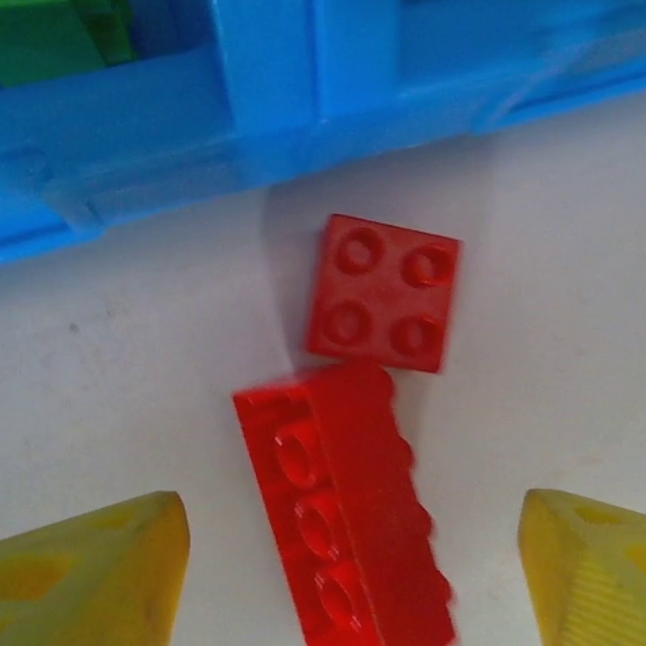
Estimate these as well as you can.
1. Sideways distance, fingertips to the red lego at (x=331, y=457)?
left: 0.004 meters
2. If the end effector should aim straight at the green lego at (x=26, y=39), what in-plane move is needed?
left: 0.054 meters, up: 0.076 meters
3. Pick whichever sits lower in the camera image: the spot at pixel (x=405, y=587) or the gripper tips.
the spot at pixel (x=405, y=587)
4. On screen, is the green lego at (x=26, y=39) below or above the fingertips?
above
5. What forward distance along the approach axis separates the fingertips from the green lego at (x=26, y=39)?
0.029 meters
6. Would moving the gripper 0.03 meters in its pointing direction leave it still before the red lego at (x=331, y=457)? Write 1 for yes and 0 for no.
0
